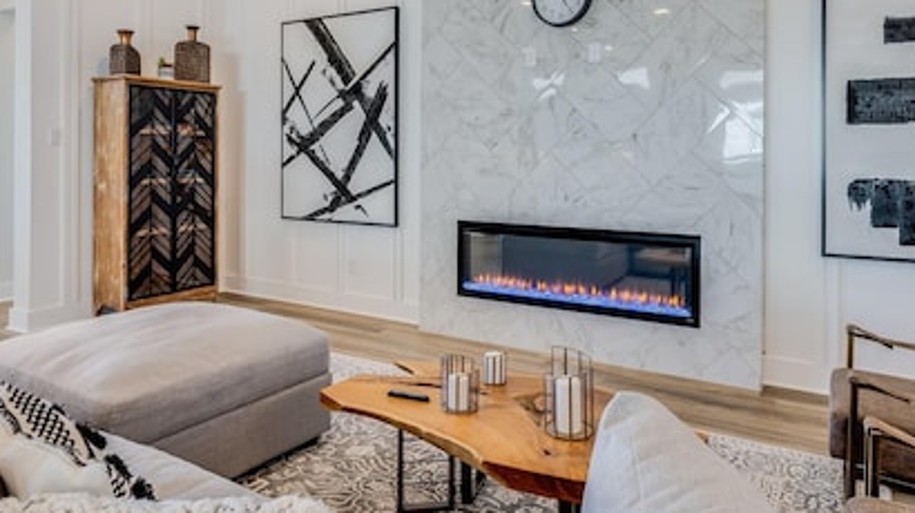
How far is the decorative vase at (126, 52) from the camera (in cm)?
468.4
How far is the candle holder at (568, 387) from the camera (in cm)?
186.5
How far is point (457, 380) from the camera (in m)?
2.035
